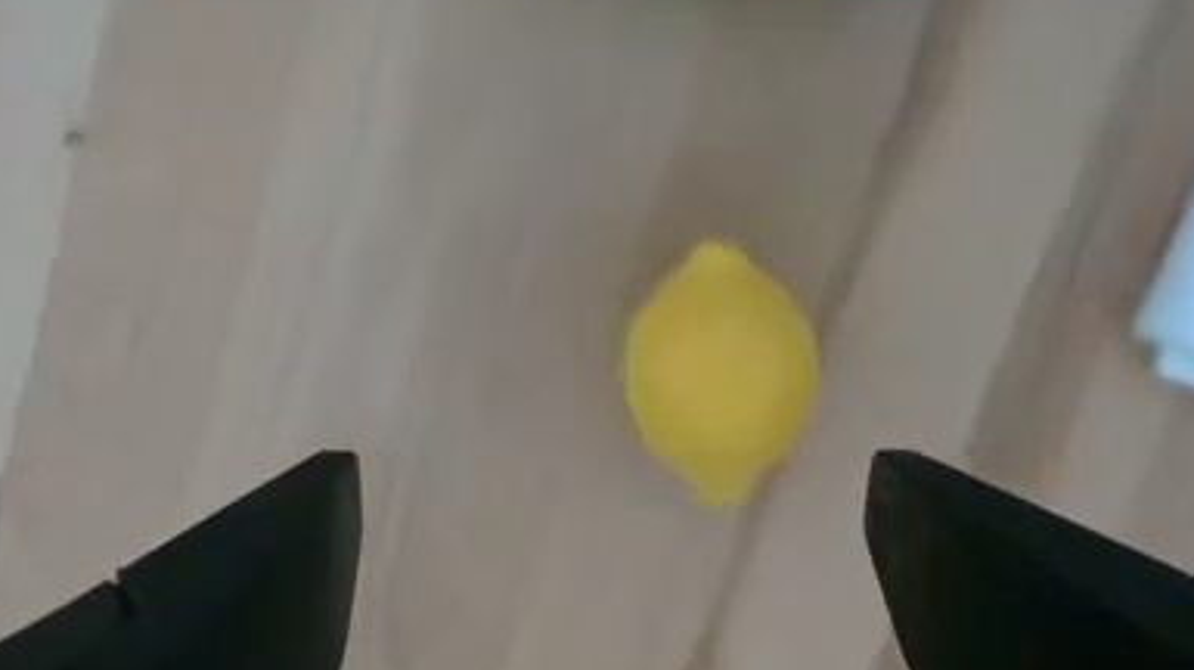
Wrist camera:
Jaw opening for the yellow lemon, in centimetres?
Something like 4.6cm.
